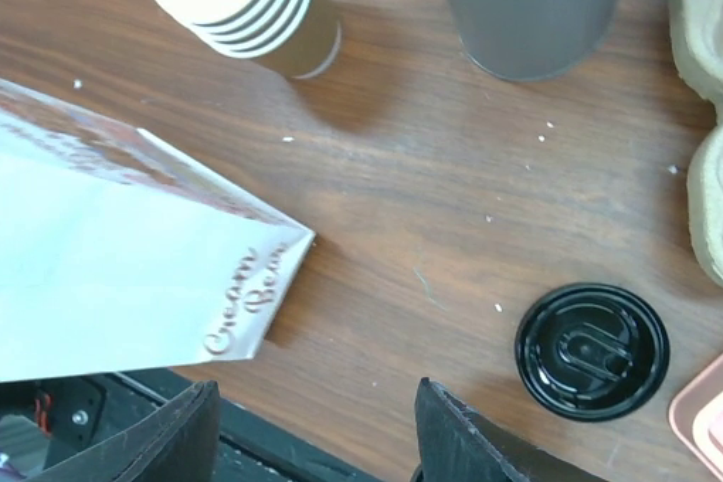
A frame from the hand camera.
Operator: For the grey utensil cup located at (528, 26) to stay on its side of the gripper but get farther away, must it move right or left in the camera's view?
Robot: right
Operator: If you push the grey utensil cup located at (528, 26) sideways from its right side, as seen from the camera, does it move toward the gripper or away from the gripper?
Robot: toward the gripper
